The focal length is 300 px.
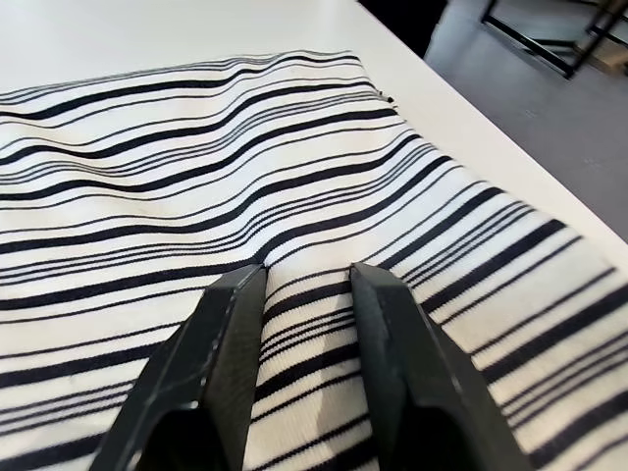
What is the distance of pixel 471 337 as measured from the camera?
3.36 inches

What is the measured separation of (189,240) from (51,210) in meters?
0.050

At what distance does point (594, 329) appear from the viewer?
0.257ft

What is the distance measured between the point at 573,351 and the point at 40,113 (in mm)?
215

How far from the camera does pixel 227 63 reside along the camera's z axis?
15.8 centimetres

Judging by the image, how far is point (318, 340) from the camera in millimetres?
89

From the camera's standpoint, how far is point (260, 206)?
0.372ft

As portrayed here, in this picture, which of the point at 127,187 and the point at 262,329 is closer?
the point at 262,329

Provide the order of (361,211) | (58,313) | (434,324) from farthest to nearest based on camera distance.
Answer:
1. (361,211)
2. (58,313)
3. (434,324)

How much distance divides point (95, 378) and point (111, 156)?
0.090 m

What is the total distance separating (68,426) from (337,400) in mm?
68

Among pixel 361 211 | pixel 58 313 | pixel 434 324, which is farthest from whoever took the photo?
pixel 361 211

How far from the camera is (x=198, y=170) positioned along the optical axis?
0.125m

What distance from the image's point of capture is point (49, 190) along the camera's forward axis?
11.0 centimetres

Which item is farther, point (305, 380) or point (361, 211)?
point (361, 211)

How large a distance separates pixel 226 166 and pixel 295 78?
6.4 cm

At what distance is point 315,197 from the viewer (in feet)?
0.377

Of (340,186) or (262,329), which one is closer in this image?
(262,329)

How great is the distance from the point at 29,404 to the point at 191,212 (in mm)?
72

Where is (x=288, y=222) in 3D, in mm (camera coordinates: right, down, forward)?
(-9, -11, 108)

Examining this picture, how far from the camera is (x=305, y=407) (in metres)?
0.079

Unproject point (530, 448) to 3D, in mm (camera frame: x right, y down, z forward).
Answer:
(51, 46, 69)

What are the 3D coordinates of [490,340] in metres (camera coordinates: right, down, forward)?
(0.049, 0.025, 0.083)
